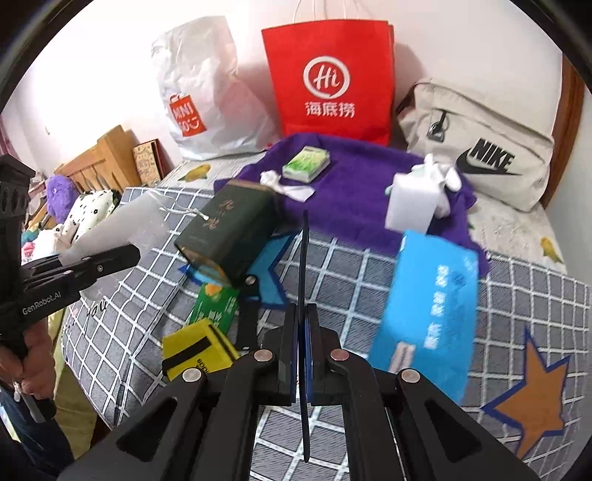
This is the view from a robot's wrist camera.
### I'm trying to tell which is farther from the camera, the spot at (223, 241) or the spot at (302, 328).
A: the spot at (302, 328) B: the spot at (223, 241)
B

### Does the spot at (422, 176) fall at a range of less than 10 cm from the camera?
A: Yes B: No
B

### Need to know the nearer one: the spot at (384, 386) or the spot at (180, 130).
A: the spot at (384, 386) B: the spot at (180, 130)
A

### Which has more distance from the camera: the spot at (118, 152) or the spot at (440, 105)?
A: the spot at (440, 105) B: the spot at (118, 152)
B

